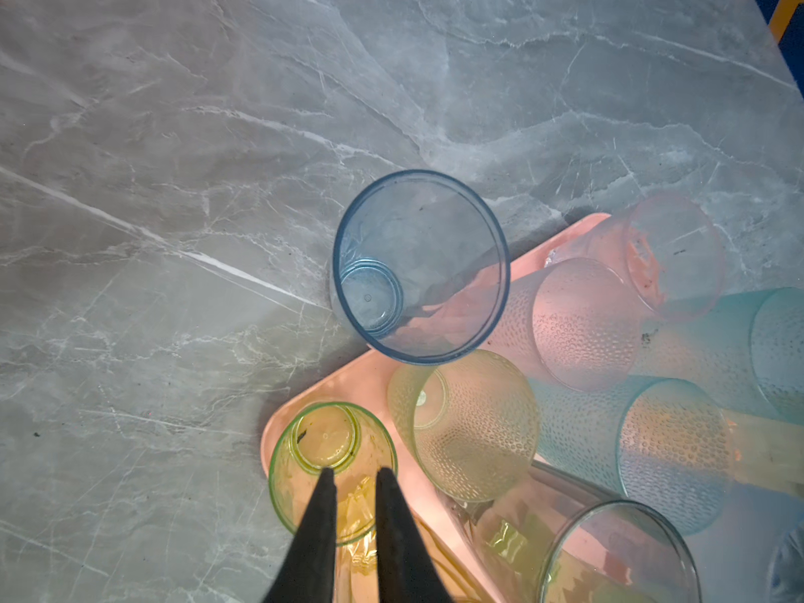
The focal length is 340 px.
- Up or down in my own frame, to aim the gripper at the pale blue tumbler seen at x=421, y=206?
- up
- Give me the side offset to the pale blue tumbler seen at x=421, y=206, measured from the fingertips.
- right by 3.1 centimeters
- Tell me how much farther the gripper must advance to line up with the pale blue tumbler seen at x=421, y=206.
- about 10.7 centimeters
